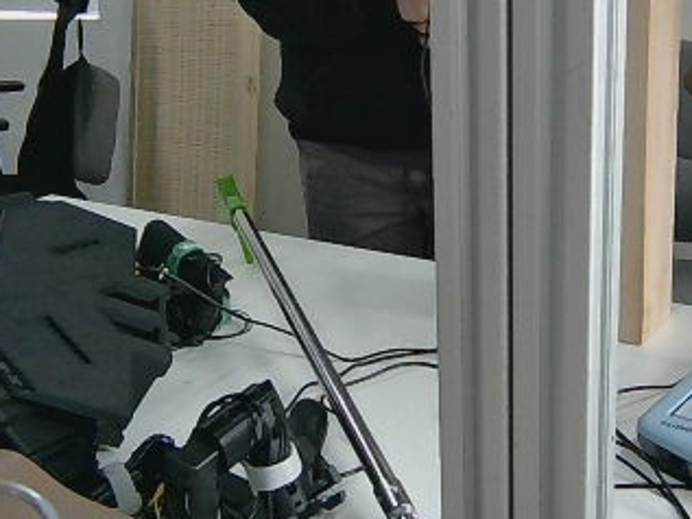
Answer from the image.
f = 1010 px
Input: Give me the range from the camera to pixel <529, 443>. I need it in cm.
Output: 37.8
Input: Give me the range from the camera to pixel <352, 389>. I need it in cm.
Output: 94.9
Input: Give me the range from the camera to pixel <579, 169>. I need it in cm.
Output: 33.3
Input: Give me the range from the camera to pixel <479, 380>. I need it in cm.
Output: 38.6
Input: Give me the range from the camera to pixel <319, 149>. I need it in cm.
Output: 144.5
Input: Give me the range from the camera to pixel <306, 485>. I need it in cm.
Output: 71.9
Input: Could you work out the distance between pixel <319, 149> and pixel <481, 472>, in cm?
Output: 107.7
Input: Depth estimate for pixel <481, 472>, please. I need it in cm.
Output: 39.9
